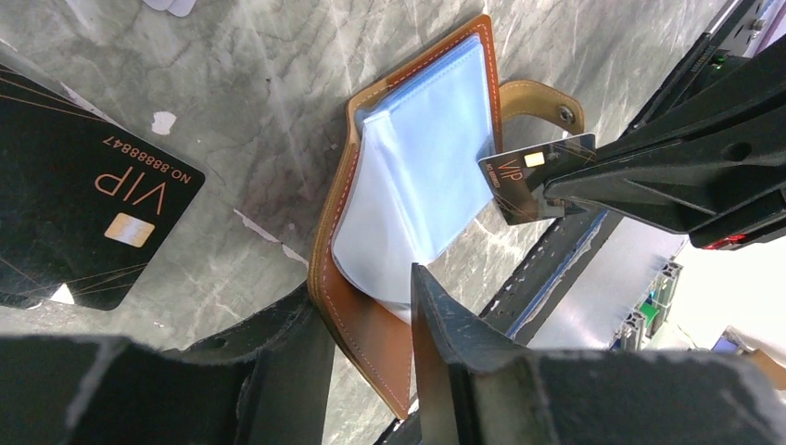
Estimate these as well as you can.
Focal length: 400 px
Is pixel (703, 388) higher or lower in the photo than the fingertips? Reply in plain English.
Pixel (703, 388) is lower in the photo.
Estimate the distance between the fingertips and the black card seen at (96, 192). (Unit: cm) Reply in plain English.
The straight-line distance between the gripper tips and the black card seen at (96, 192) is 9.0 cm.
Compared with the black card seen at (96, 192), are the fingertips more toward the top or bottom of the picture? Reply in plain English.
The fingertips are closer to the bottom edge than the black card seen at (96, 192).
